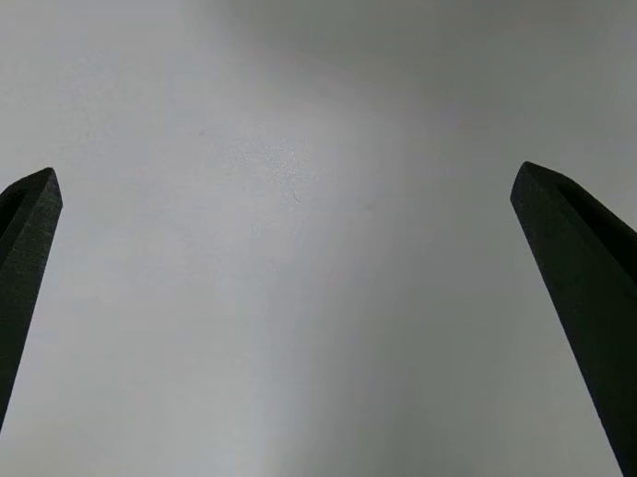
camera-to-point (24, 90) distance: 225mm
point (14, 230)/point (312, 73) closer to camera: Point (14, 230)
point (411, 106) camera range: 225mm
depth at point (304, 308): 254mm
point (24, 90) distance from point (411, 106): 151mm
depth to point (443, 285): 249mm
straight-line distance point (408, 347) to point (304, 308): 46mm
